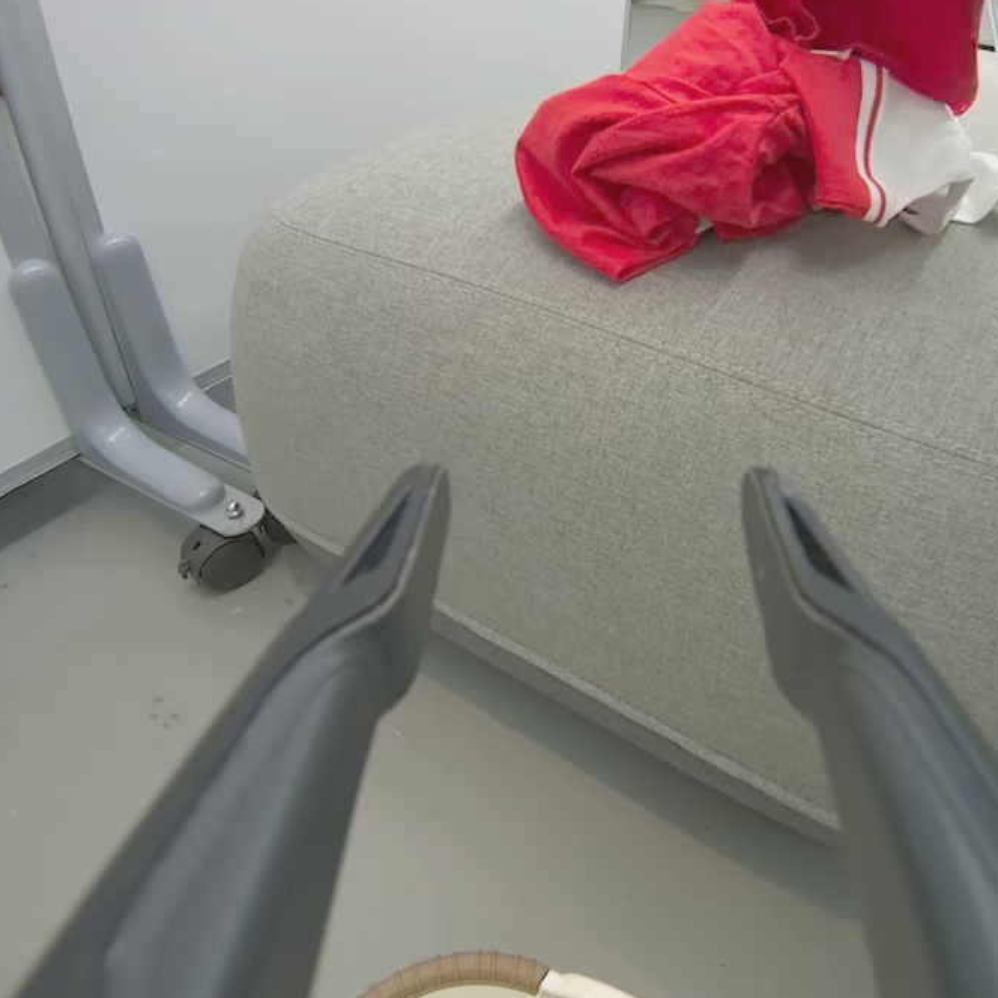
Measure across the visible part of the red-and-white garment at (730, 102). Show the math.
Actual span ≈ 22.5 cm
Edge pixels: (523, 131), (978, 68)
Apparent span = √((978 - 523)² + (131 - 68)²) = 459 px
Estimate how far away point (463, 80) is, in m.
0.979
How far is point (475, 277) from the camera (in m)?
0.398
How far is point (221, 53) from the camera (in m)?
0.677
